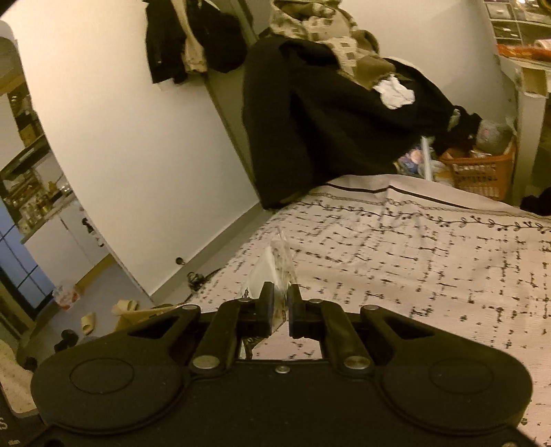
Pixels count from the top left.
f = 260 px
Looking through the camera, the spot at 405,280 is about 28.4 centimeters away.
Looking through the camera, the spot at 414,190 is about 40.5 centimeters away.
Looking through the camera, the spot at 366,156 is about 43.9 centimeters away.
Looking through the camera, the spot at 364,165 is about 43.6 centimeters away.
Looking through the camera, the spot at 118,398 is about 3.6 centimeters away.
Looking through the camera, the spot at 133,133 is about 106.9 centimeters away.
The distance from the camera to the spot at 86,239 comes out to 185.3 centimeters.
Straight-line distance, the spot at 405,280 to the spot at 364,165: 23.2 centimeters.
